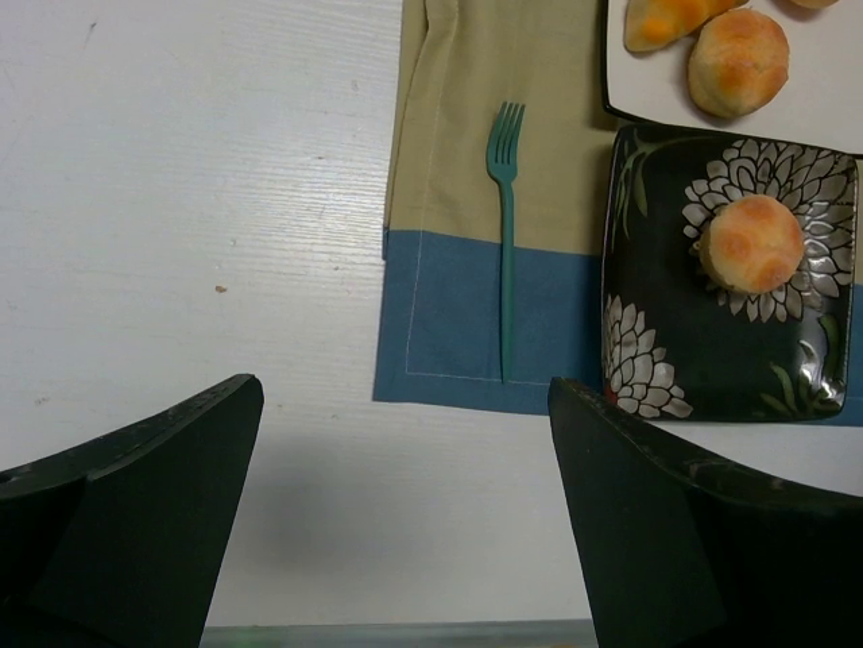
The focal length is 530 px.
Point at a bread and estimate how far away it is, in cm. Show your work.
Pixel: (749, 243)
Edge pixels: (723, 287), (782, 205)
Apparent span = sqrt((782 - 723)^2 + (287 - 205)^2) = 101 px
Physical span ≈ 6.4 cm
Depth = focal length * physical span / apparent span = 530 * 6.4 / 101 = 33.6 cm
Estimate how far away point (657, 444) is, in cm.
9.4
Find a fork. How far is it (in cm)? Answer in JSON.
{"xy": [507, 243], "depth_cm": 34.7}
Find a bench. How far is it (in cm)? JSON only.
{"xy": [204, 204], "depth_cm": 31.9}
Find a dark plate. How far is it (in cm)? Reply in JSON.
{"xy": [647, 365], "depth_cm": 35.7}
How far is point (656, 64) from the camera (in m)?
0.354
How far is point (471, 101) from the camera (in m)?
0.340
